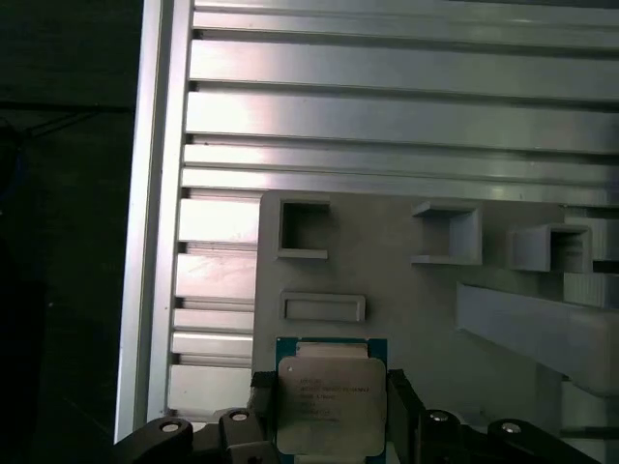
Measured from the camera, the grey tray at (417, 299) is 10.6 in away.
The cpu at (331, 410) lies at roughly 5.9 in from the camera.
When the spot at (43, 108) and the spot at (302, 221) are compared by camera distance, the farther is the spot at (43, 108).
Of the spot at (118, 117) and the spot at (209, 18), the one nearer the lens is the spot at (209, 18).
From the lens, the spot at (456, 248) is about 10.2 in away.
